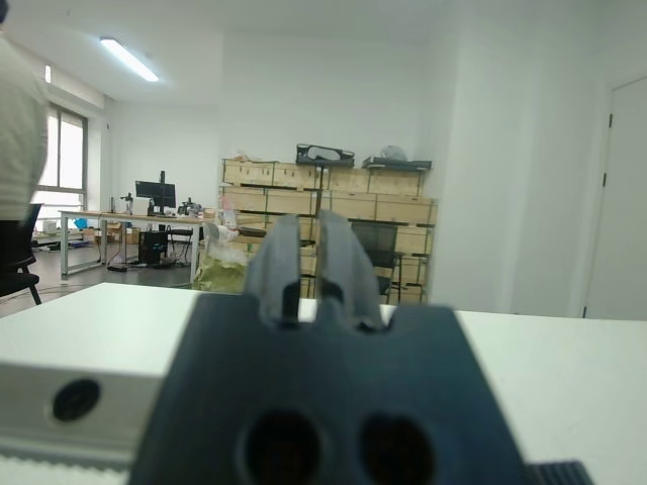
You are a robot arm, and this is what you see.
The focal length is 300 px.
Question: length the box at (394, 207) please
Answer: approx. 0.43 m

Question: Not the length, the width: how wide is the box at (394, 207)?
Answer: approx. 0.21 m

